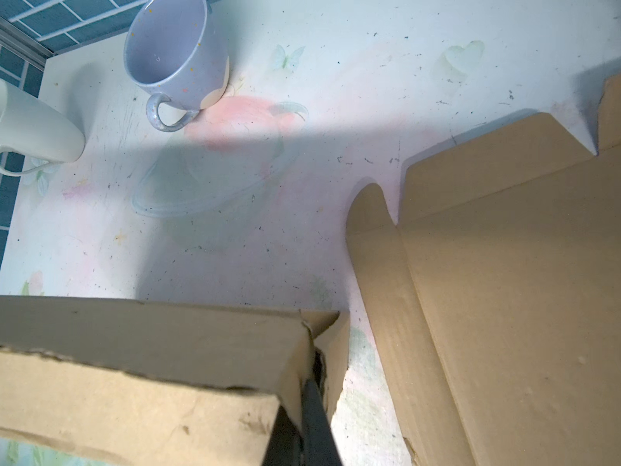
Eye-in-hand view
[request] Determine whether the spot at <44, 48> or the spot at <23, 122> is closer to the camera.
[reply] The spot at <23, 122>.
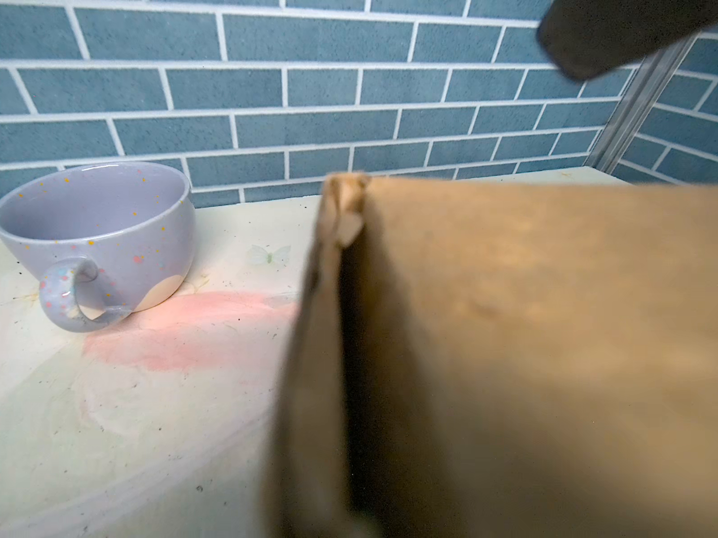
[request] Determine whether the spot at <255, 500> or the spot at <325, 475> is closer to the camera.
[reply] The spot at <325, 475>.
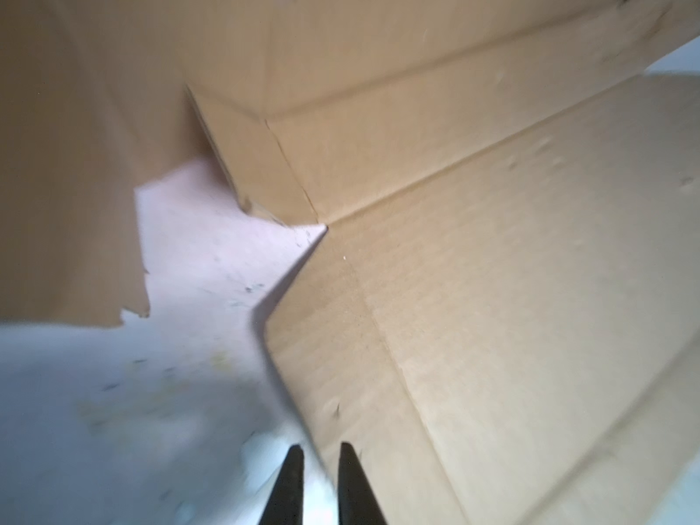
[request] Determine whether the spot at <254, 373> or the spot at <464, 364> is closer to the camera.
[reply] The spot at <254, 373>.
